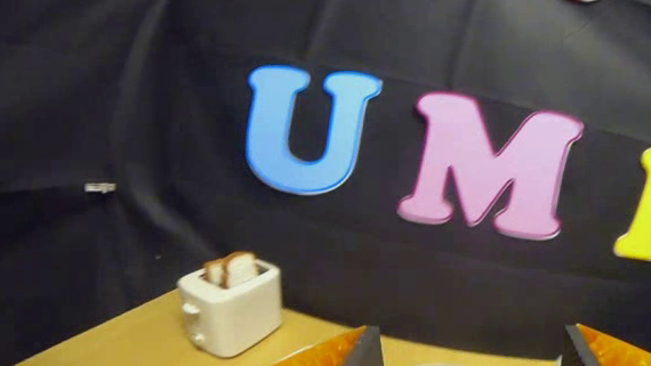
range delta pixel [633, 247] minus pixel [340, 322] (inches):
-11.4
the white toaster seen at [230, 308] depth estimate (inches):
26.3
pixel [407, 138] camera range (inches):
30.8
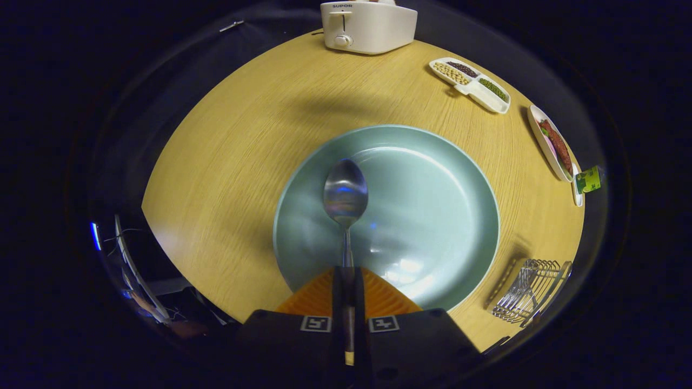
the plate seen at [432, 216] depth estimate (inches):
6.2
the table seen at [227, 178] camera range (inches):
7.1
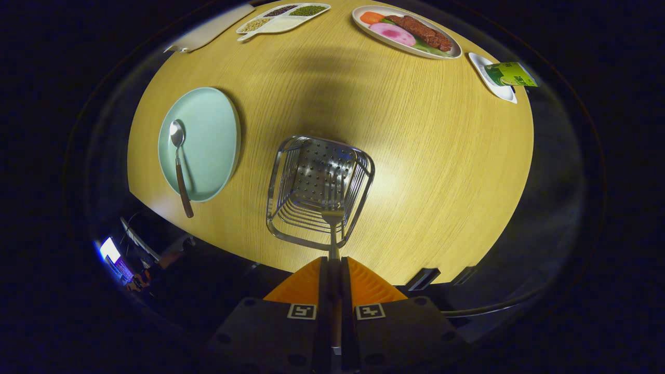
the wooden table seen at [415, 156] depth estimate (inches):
8.3
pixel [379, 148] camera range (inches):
8.3
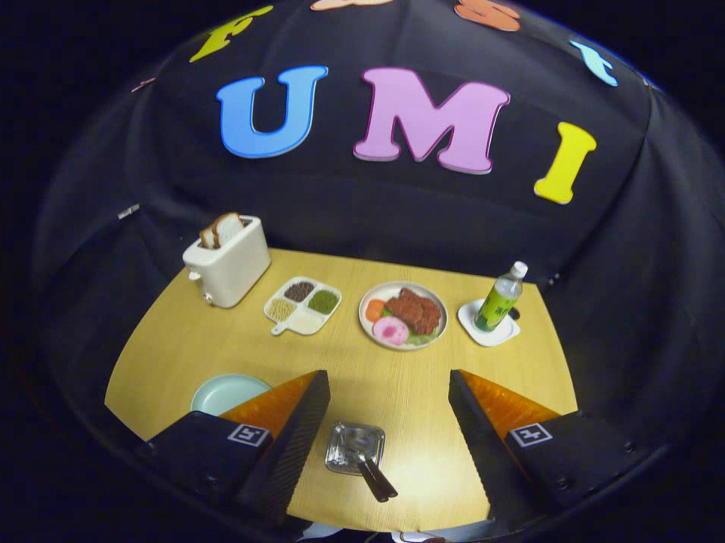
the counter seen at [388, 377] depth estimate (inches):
16.9
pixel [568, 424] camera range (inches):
1.9
